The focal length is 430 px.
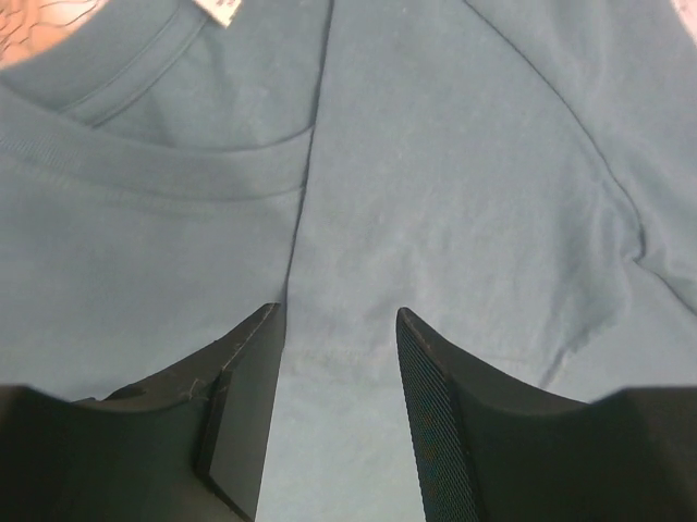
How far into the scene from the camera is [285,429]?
9.18 inches

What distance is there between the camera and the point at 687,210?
268mm

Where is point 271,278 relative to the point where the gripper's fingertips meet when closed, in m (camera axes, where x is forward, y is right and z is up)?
(0.055, -0.031, 0.011)

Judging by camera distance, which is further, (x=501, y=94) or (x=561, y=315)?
(x=561, y=315)

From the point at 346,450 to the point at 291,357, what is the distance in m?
0.074

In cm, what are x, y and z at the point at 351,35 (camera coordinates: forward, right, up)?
(18.0, 0.5, 9.8)

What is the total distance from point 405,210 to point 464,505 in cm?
15.7

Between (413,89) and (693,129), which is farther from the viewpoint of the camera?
(693,129)

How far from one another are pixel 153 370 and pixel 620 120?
10.91 inches

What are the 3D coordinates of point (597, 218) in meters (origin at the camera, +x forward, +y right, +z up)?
(0.249, 0.151, 0.028)

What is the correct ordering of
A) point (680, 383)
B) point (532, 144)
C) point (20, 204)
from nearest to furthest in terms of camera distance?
point (20, 204), point (532, 144), point (680, 383)

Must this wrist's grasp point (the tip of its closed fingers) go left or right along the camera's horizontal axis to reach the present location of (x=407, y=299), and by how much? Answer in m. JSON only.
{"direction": "right", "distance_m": 0.038}

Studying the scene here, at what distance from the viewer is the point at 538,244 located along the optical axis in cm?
24.2

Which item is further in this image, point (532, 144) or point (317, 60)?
point (532, 144)

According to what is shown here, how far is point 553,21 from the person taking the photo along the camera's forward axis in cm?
20.3

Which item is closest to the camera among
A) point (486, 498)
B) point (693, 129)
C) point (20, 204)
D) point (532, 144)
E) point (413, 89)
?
point (486, 498)

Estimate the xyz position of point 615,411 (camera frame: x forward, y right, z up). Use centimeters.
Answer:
(3.5, 2.3, -1.2)

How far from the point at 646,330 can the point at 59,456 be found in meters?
0.349

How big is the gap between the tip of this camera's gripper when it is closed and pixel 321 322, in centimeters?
7.1

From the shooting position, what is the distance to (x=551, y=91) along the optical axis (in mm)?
215

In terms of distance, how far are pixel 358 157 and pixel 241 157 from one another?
5.3 centimetres

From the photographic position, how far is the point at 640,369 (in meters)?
0.303

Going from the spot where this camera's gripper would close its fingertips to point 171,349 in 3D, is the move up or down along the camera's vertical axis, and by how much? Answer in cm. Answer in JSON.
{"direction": "down", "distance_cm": 2.2}

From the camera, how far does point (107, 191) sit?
0.568 ft

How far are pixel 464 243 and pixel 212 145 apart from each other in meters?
0.135

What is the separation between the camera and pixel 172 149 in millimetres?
175

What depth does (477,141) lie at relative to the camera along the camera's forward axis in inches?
8.35
